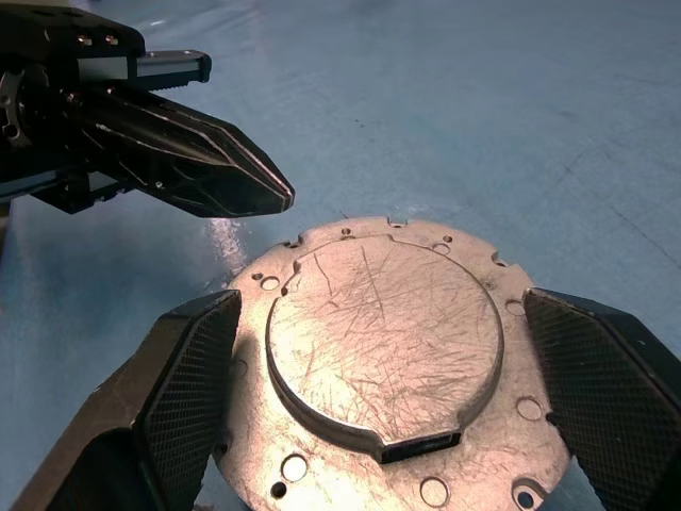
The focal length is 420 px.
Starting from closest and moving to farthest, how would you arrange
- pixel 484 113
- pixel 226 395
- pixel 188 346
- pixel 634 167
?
1. pixel 188 346
2. pixel 226 395
3. pixel 634 167
4. pixel 484 113

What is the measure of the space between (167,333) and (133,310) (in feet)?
0.377

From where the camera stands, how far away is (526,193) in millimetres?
195

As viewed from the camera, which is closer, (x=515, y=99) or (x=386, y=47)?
(x=515, y=99)

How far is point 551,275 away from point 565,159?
81 mm

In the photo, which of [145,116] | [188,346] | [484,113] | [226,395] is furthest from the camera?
[484,113]

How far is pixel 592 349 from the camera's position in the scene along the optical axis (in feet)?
0.244

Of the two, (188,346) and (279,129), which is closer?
(188,346)

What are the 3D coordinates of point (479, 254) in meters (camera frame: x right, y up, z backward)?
(0.039, 0.000, -0.114)

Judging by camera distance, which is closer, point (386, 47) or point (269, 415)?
point (269, 415)

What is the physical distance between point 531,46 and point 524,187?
6.50 inches

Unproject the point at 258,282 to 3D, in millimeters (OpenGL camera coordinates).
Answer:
(-21, -7, -113)

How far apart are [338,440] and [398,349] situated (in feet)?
0.073

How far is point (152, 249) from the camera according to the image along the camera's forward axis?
0.655 feet

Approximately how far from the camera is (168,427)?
65 millimetres

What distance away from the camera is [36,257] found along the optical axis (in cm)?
20.9

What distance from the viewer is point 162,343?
7.1cm

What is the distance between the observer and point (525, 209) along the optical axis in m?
0.188

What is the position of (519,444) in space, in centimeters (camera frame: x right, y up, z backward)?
(3.6, -3.7, -8.2)

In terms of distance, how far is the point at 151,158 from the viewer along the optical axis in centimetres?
11.3

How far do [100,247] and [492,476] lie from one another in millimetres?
198

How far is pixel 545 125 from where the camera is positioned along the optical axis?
0.759 ft

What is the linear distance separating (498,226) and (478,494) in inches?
4.96
